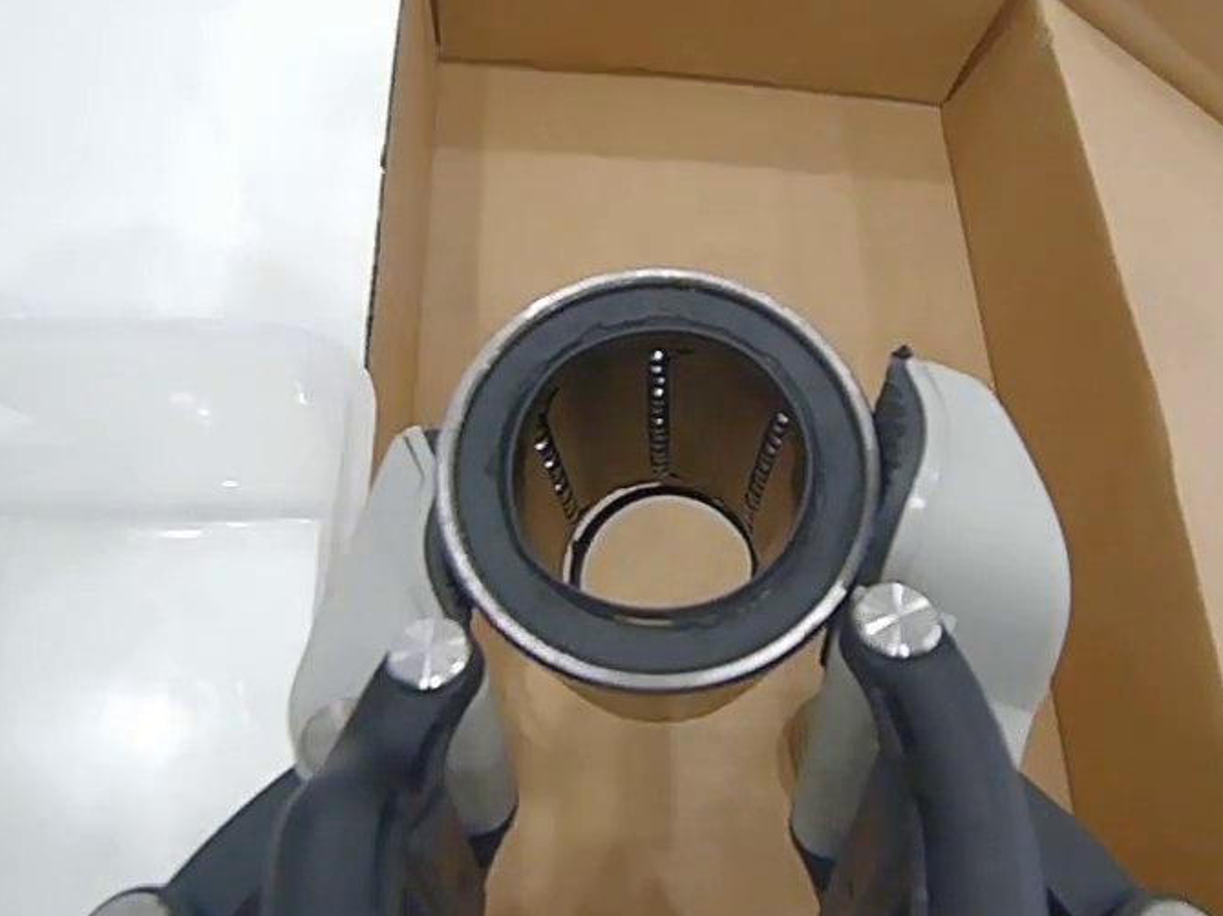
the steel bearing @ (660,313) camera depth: 11 cm
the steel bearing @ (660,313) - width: 5 cm
